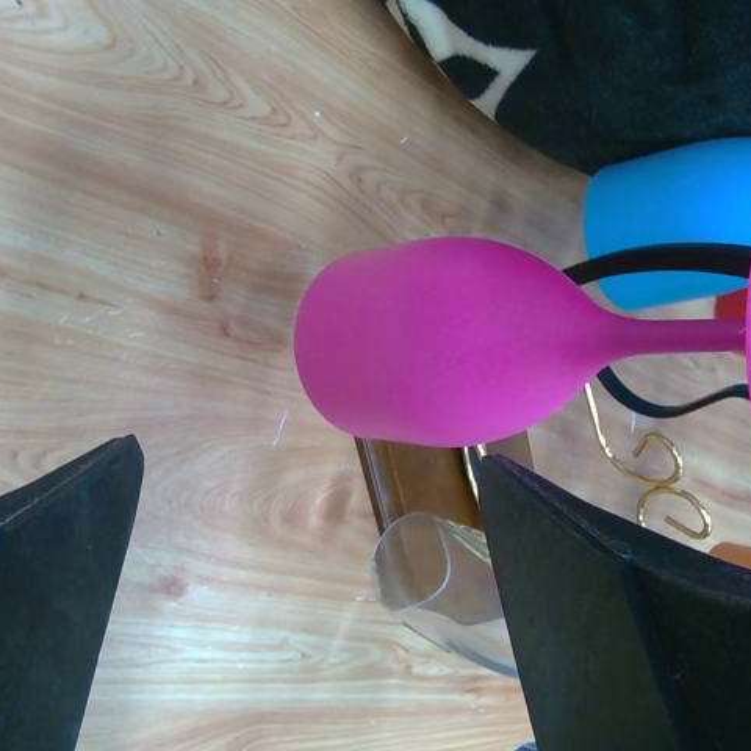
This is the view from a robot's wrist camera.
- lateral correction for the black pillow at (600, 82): Right
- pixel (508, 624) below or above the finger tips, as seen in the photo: Below
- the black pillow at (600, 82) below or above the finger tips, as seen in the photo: Above
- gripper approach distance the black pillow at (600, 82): 226 millimetres
